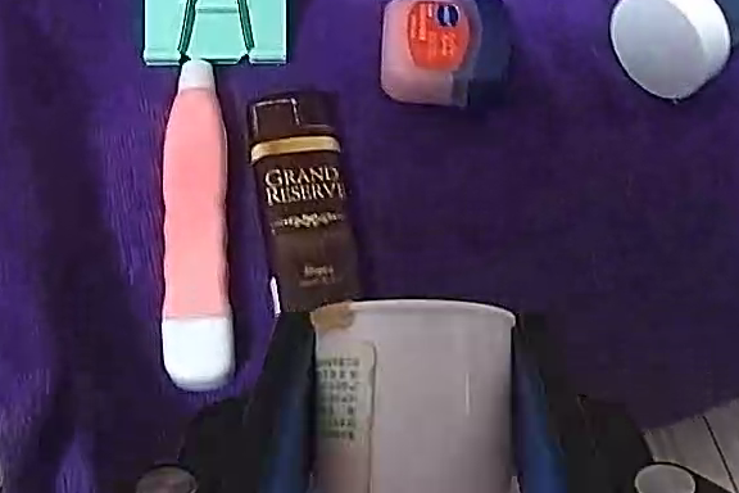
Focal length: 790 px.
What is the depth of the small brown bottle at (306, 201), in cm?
19.5
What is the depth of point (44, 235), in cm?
16.2
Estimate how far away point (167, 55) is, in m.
0.213
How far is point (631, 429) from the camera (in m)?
0.088
